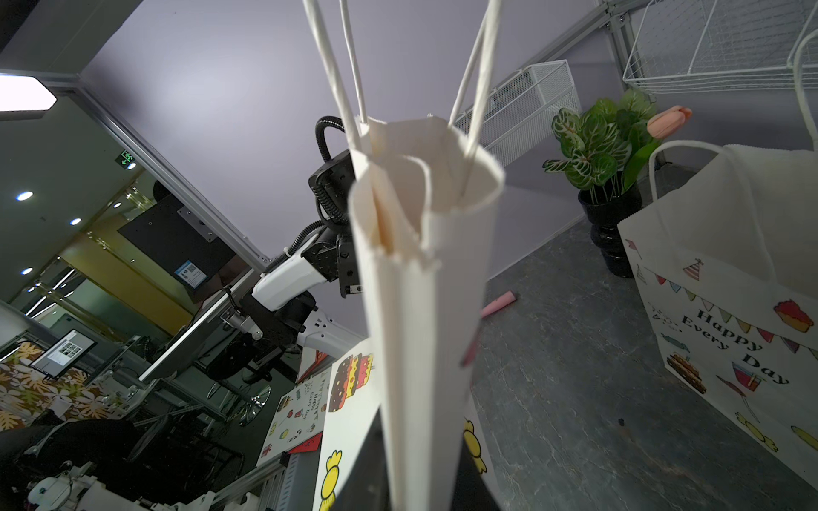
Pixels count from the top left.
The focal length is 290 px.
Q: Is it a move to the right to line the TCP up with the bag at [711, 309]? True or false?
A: true
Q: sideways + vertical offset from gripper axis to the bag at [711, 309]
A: right: 28.4 cm, down: 8.2 cm
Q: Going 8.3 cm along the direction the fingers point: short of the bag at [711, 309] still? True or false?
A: true
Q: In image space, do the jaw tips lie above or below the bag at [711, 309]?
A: below
